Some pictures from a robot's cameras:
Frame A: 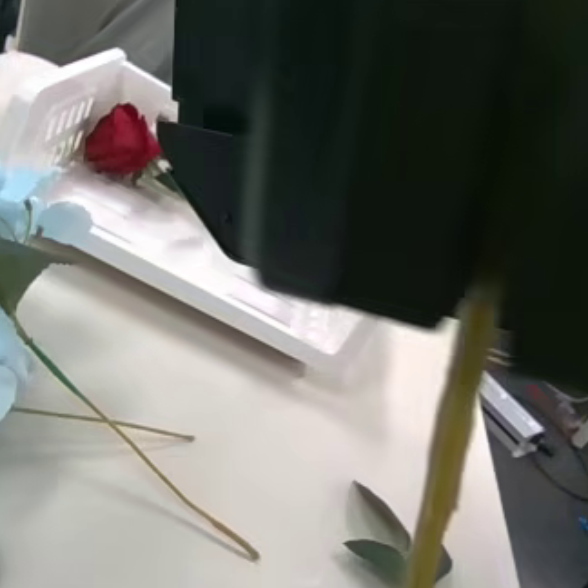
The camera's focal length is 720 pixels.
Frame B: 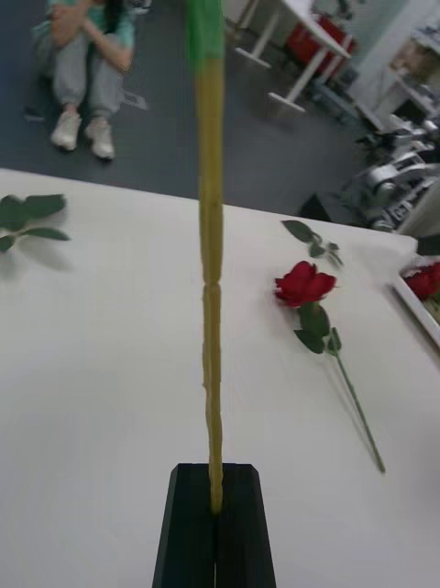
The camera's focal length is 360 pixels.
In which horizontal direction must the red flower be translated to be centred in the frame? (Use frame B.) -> left
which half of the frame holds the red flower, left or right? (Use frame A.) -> left
